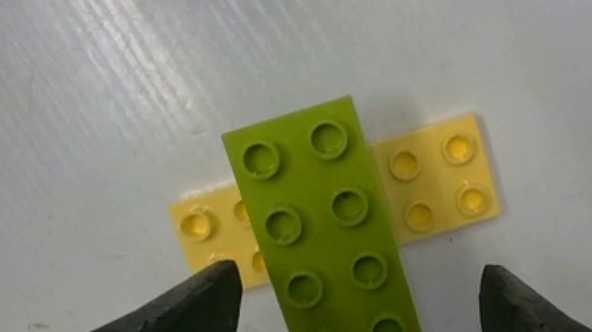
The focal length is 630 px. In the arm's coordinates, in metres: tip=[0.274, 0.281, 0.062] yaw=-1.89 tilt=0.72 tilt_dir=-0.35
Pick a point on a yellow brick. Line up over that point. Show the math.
Yellow brick: pixel (435, 167)
Spot straight below the gripper: (357, 275)
Error right in the image ≈ 0.023 m
Error up in the image ≈ 0.022 m
Image right, in the arm's axes = (cos(yaw), sin(yaw)) = (cos(-1.89), sin(-1.89)) = (-0.314, -0.949)
Image up, in the arm's axes = (-sin(yaw), cos(yaw)) = (0.949, -0.314)
Move = error right × image right + error up × image up = 0.023 × (-0.314, -0.949) + 0.022 × (0.949, -0.314) = (0.014, -0.029) m
Target = tip + move = (0.274, 0.281) + (0.014, -0.029) = (0.288, 0.252) m
Distance to move = √(0.014² + (-0.029)²) = 0.032 m
Already lined up (within 0.02 m)? 0.032 ≥ 0.02, so no
